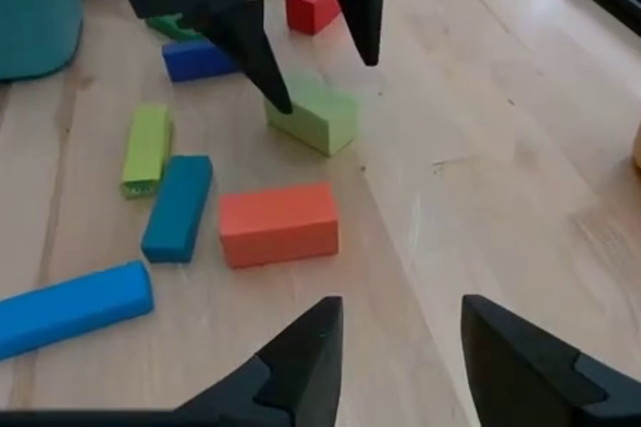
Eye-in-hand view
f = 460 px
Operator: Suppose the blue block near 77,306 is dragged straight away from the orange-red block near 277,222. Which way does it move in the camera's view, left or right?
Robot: left
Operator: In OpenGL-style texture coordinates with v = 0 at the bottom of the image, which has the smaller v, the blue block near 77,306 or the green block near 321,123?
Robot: the blue block
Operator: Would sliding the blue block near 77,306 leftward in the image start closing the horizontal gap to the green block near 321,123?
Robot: no
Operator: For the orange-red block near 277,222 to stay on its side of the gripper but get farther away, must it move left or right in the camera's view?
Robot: left
